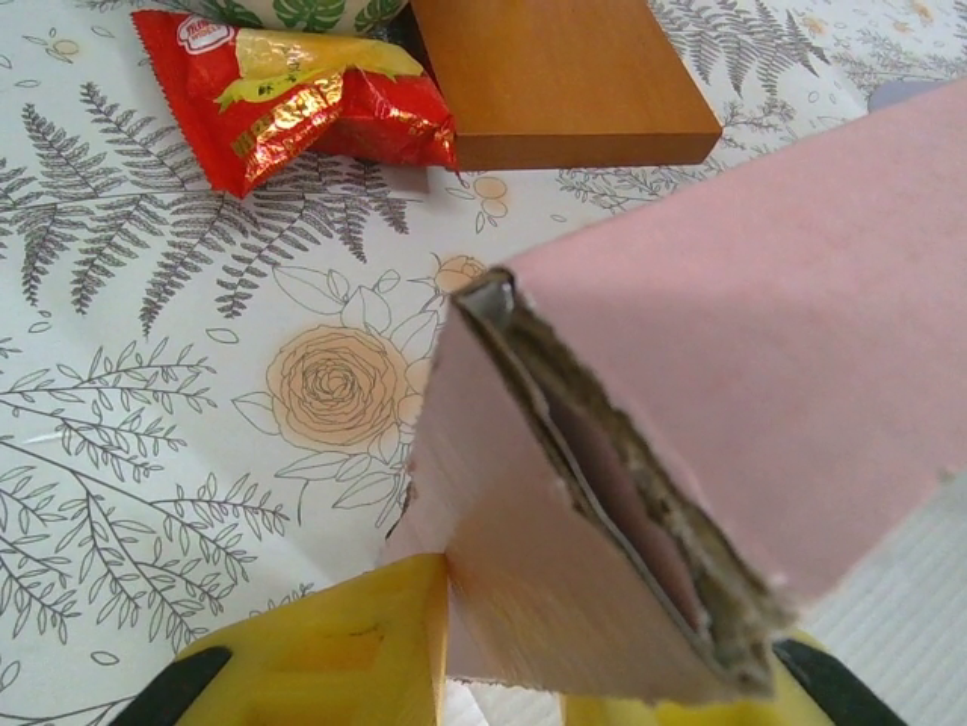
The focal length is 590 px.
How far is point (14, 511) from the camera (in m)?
0.14
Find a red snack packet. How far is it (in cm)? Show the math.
Pixel: (257, 97)
Edges: (169, 98), (451, 138)
Size in pixels = √((451 - 169)² + (138 - 98)²) = 285 px
Physical size ≈ 8.7 cm
Distance = focal length × physical size / size in pixels = 590 × 8.7 / 285 = 18.0 cm
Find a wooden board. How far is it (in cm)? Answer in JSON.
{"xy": [552, 83], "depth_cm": 23.4}
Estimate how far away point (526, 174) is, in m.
0.23
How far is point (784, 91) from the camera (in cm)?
30.8
